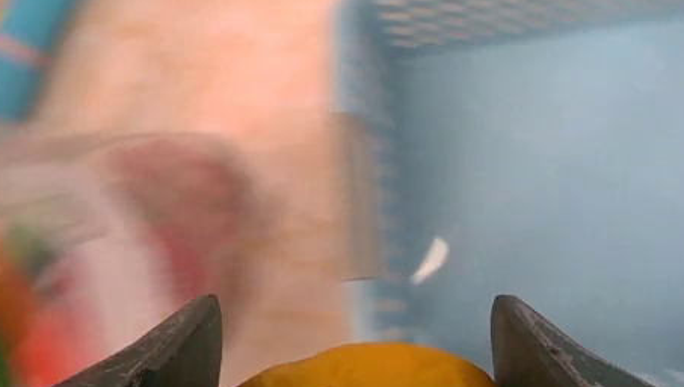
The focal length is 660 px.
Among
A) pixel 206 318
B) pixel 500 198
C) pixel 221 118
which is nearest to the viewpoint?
pixel 206 318

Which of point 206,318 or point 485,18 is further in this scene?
point 485,18

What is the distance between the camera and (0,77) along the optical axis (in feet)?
1.402

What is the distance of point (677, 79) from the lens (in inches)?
14.04

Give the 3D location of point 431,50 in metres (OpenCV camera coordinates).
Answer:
(0.053, -0.084, 0.386)

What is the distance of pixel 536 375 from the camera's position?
4.15 inches

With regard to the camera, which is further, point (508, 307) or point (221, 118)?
point (221, 118)

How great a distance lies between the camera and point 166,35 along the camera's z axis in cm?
44.6

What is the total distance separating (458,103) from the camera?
38.5 centimetres

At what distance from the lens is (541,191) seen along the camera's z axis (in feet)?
1.195

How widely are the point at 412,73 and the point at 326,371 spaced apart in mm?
305

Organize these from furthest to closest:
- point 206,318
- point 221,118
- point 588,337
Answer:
1. point 221,118
2. point 588,337
3. point 206,318

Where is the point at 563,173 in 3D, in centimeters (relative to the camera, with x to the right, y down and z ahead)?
(12.6, -1.1, 36.3)

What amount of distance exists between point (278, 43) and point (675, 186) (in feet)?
0.830

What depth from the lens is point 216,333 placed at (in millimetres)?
134

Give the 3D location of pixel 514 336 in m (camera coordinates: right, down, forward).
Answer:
(0.033, 0.027, 0.122)

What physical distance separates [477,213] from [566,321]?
0.252 ft

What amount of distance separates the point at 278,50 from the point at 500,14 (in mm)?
145

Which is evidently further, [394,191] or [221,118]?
[221,118]

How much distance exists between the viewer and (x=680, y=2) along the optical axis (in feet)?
1.132

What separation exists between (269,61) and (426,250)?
15.8 cm

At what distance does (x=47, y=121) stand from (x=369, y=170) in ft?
0.834

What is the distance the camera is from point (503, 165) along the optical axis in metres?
0.372
